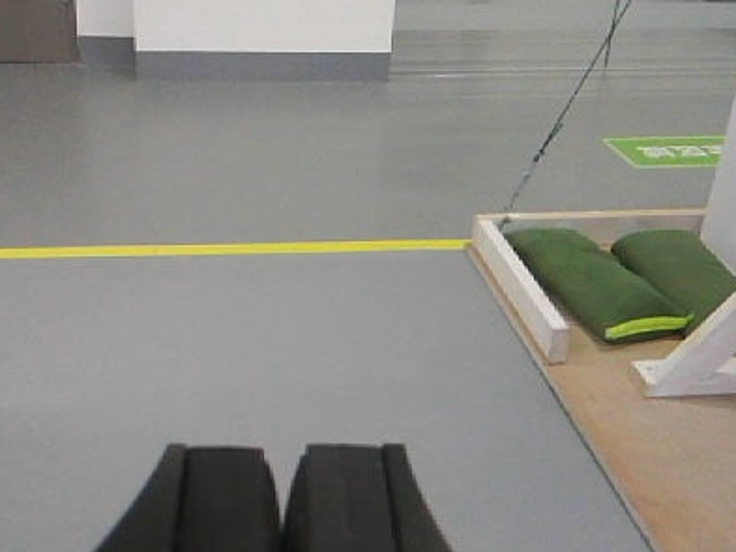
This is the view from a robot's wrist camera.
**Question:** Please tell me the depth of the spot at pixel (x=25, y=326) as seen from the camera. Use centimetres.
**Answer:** 182.3

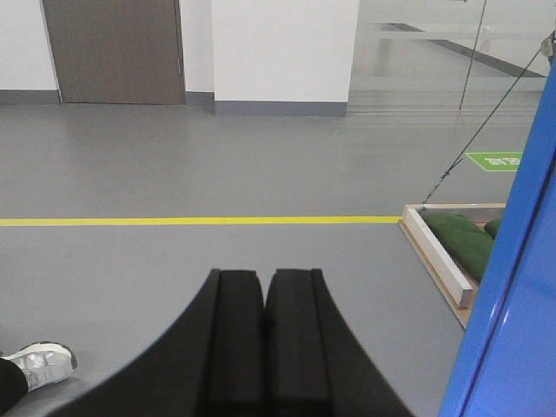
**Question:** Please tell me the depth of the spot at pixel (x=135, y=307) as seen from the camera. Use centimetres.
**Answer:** 138.0

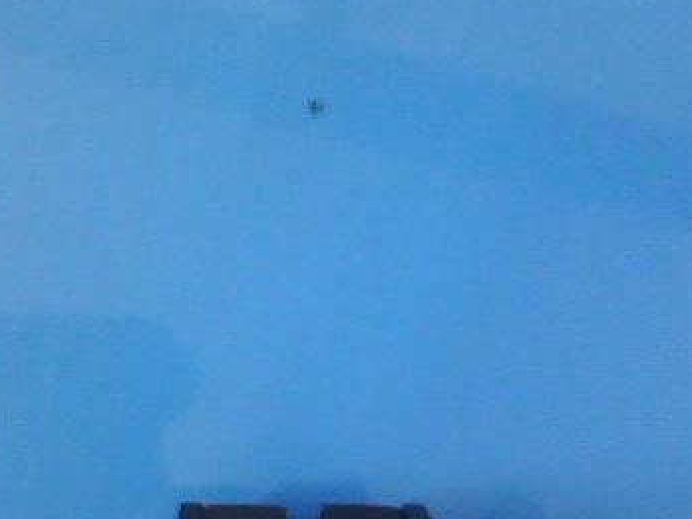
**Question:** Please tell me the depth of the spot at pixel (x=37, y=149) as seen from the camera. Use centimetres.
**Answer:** 12.5

